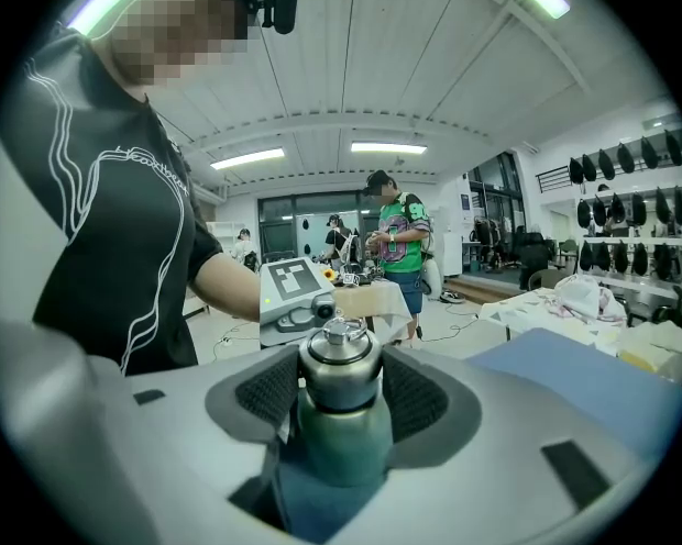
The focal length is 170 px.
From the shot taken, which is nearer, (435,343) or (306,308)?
(306,308)

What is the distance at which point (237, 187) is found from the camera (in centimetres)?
343.2

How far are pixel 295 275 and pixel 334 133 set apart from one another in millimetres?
2899

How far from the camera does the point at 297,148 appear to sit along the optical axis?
2426mm

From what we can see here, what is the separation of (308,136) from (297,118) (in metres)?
0.506

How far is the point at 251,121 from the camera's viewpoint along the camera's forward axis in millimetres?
1565

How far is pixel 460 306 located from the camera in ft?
7.666

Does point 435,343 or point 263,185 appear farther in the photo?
point 263,185

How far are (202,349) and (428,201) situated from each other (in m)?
5.250

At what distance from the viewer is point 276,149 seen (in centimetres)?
189.7

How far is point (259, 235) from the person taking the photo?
12.777 ft

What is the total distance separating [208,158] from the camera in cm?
206.6

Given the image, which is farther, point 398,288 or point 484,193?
point 484,193

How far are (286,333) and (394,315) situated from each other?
977 mm

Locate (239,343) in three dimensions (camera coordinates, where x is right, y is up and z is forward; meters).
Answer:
(-1.297, -0.918, 1.847)

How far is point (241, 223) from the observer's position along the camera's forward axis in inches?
137.65

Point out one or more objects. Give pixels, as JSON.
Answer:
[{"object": "lid", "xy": [338, 366]}]

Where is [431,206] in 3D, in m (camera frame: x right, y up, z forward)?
(2.302, 1.672, 3.719)
